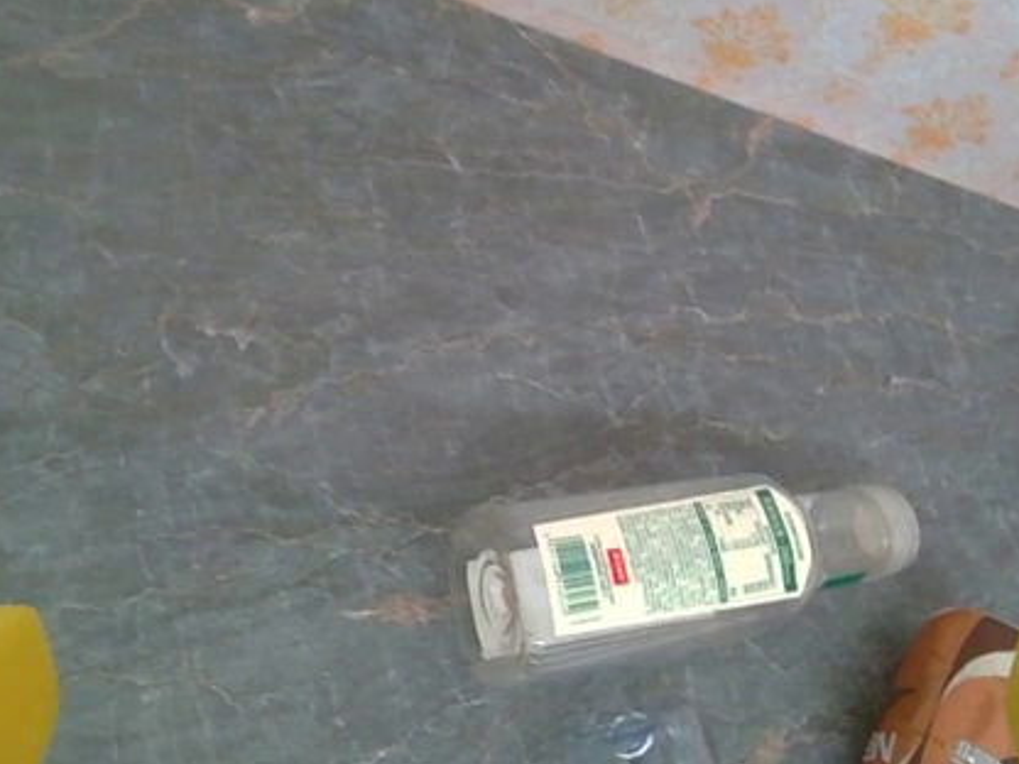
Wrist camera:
Using depth, how far is the white-label bottle at column 586, row 581 from the white label at column 689, row 557?
A: 4.4 cm
B: 2.5 cm
Answer:
A
Estimate the white label at column 689, row 557's real width, not how big it looks in the image.
A: 7.4 cm
B: 13.9 cm
C: 4.0 cm
Answer:
C
I'm about to grab the white-label bottle at column 586, row 581. How wide is it?
A: 9.1 cm
B: 3.6 cm
C: 14.5 cm
D: 5.7 cm
Answer:
D
Report the depth value at the white-label bottle at column 586, row 581.
A: 32.4 cm
B: 21.0 cm
Answer:
A
